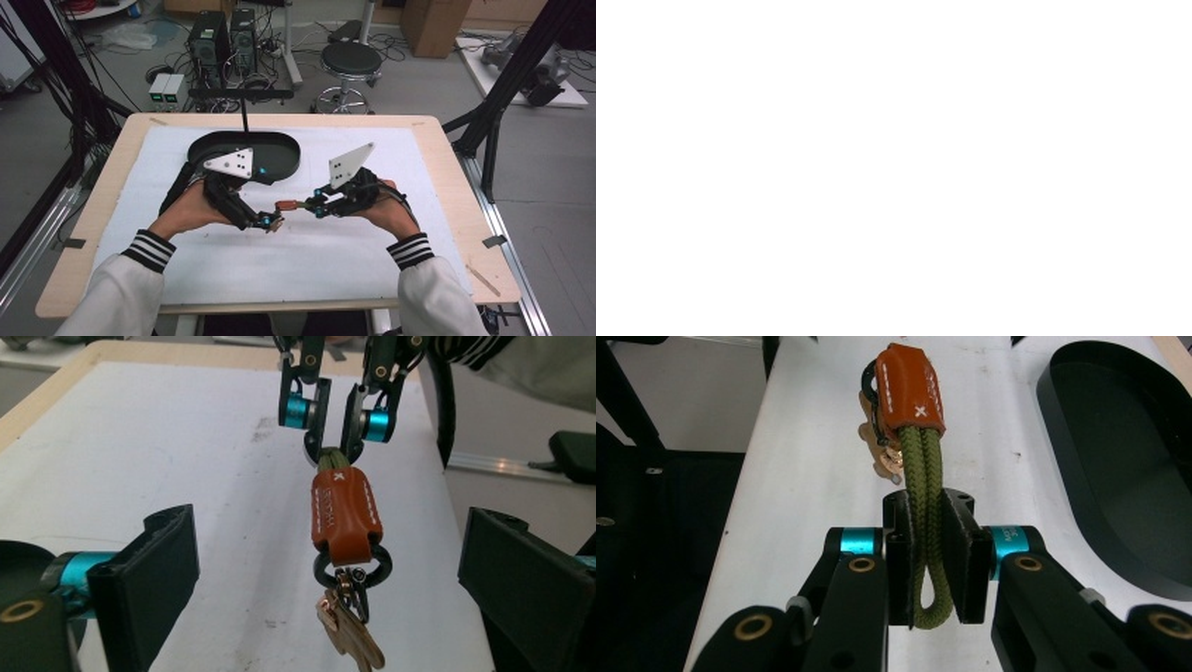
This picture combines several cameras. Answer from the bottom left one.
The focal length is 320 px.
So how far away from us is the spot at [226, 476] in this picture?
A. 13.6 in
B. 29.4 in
A
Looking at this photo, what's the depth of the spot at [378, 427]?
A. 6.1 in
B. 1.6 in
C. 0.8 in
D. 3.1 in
A
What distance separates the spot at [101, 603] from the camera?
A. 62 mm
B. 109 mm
A
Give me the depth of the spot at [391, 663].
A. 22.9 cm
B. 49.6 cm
A
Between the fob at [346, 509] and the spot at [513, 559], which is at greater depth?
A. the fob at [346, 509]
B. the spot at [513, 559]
A
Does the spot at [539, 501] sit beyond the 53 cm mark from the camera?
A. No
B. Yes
B
